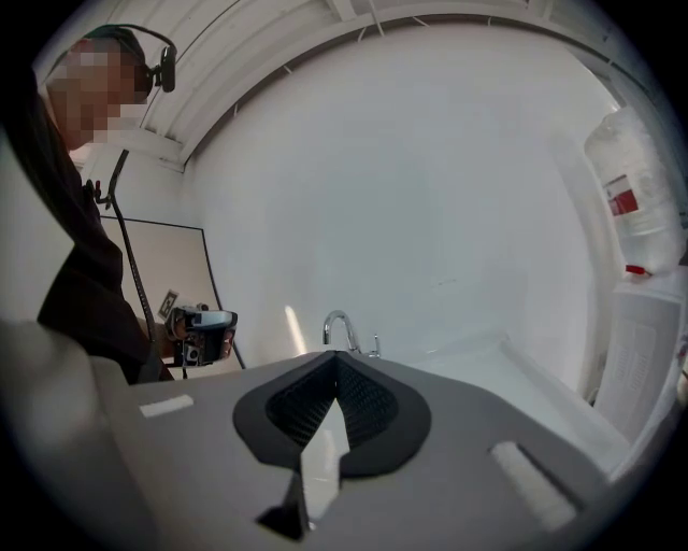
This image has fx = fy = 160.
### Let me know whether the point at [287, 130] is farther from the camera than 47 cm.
Yes.

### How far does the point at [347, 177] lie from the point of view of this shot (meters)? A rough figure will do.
About 0.61 m.

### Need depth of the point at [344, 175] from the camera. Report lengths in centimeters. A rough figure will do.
About 61 cm.

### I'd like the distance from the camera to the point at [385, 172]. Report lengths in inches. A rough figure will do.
About 22 in.

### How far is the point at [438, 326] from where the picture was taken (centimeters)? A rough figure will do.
About 50 cm.

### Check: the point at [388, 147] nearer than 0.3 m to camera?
No.

